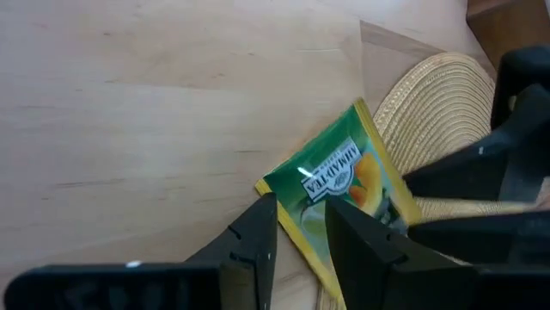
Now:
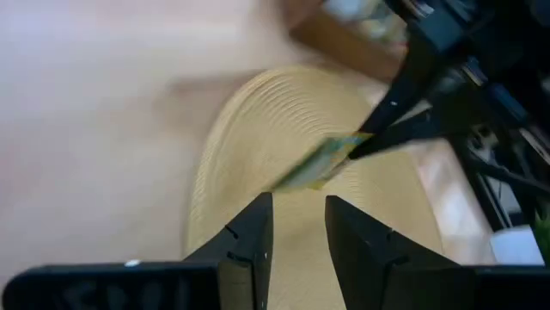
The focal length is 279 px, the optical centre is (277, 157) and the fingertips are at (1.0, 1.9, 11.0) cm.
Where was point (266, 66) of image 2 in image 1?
[446, 47]
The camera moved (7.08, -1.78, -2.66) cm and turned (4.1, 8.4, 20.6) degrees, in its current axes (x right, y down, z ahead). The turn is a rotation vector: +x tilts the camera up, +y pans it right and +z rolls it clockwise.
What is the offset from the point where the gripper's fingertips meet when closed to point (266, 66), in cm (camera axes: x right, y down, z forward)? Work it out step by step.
Same point in image 1: (446, 47)
Lens distortion: small
With the camera's turn undone = (446, 47) rotated by (-4.1, -8.4, -20.6) degrees = (351, 35)
Disparity in x = 351 - 266 = 85 px
Pixels from centre = 351 - 277 = 74 px
Depth = (focal length * move right - pixels from centre * move ahead) / disparity = (279 * 7.08 - 74 * (-2.66)) / 85 = (1975.32 - (-196.84)) / 85 = 2172.16 / 85 = 25.6 cm
Right of the camera = (x - centre x) * depth / focal length = (266 - 277) * 25.6 / 279 = -1.0 cm
Down from the camera = (y - centre y) * depth / focal length = (66 - 157) * 25.6 / 279 = -8.3 cm
From the fingertips = (right, down, depth) - fingertips = (-1.0, -8.3, 25.6) - (1.0, 1.9, 11.0) = (-2.0, -10.2, 14.6) cm
Between the fingers? no
